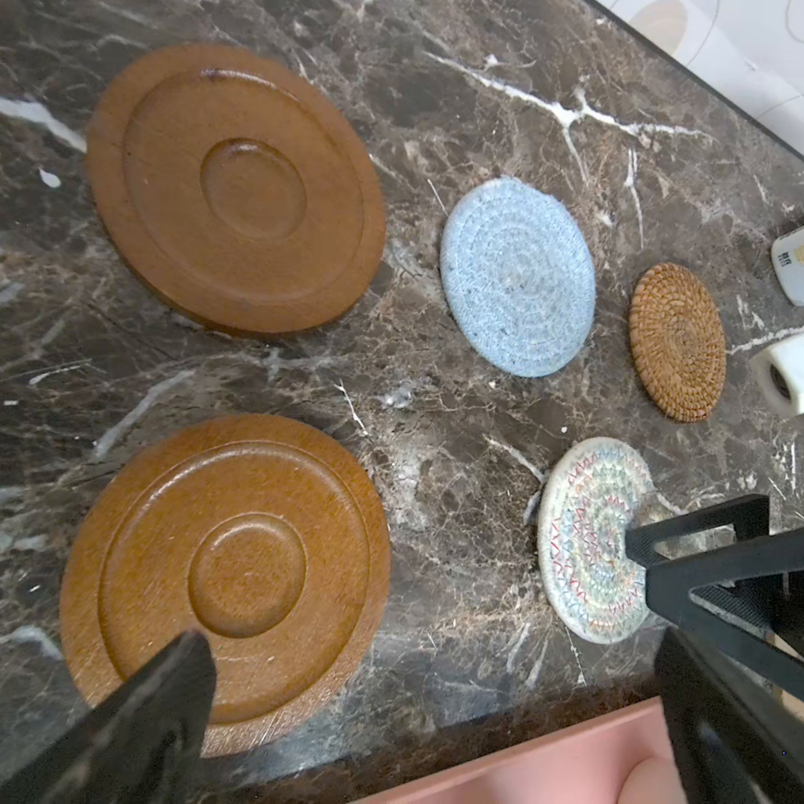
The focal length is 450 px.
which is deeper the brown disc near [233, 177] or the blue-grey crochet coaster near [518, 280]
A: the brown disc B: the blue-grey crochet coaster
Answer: B
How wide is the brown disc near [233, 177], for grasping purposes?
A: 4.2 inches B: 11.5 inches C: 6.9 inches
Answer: A
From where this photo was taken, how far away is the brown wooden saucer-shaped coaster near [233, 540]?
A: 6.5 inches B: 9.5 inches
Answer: A
